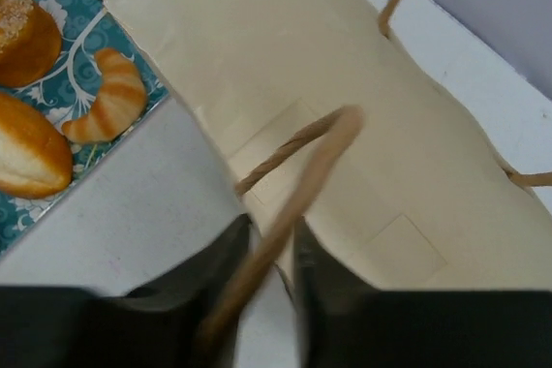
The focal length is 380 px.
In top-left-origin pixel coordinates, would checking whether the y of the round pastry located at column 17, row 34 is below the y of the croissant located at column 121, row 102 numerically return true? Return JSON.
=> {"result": "yes"}
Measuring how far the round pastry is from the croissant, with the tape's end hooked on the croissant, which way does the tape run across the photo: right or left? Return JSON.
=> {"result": "left"}
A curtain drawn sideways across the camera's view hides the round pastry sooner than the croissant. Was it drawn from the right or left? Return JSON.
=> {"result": "left"}
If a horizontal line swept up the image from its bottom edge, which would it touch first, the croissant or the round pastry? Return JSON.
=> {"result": "the croissant"}
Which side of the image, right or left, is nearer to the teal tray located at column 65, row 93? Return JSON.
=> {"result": "left"}
